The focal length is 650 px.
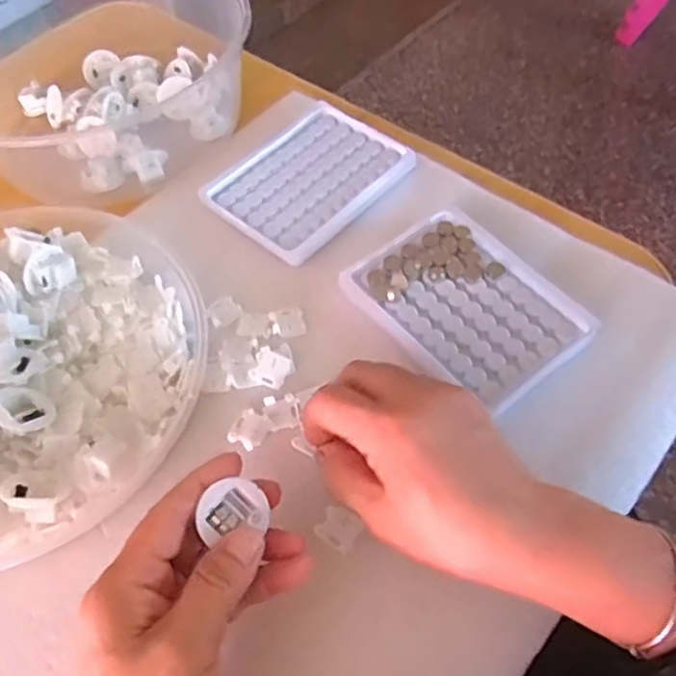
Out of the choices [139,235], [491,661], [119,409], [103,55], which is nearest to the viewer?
[491,661]

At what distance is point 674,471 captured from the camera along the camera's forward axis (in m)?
1.08

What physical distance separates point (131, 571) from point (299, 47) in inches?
72.41

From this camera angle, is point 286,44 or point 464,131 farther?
point 286,44

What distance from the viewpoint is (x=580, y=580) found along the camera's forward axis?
0.27 m

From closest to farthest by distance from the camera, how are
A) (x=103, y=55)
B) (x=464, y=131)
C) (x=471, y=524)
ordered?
(x=471, y=524) < (x=103, y=55) < (x=464, y=131)

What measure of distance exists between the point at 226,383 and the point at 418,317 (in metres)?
0.12

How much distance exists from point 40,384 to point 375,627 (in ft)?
0.73

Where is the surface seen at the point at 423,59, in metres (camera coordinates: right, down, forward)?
(0.228, -0.746, 1.734)

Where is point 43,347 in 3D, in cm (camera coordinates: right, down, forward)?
(-16.8, 0.5, 37.1)

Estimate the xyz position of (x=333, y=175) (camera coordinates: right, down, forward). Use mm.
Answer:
(-3, -117, 465)

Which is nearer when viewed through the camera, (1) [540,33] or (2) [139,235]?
(2) [139,235]

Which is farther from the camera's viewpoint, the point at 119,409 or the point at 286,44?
the point at 286,44

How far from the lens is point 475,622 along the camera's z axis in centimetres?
30.8

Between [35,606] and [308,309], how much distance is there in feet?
0.72

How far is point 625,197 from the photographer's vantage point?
1.44 m

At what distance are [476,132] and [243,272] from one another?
132.2 centimetres

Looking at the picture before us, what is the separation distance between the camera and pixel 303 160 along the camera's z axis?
47.5cm

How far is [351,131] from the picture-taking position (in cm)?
49.0

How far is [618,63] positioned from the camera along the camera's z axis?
1.70 m

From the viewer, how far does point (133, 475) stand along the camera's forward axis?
33.3 cm

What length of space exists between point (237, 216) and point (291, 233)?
1.63 inches

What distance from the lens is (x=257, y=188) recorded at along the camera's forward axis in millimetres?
463
